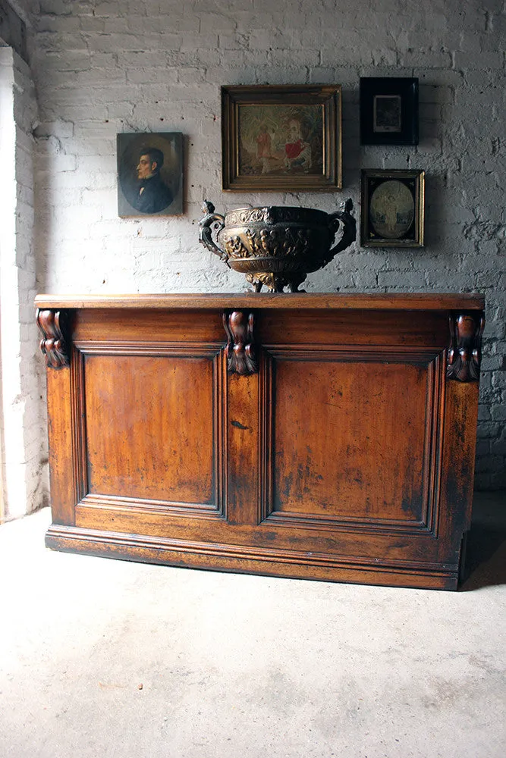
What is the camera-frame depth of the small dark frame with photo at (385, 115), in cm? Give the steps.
Opposite edges: (388, 77), (388, 145)
Physical size parallel to the image plane ≈ 35.4 cm
Apparent size = 145 - 77 = 68 px
Focal length ≈ 550 px
Distance = focal length * physical size / apparent size = 550 * 35.4 / 68 = 286.3 cm
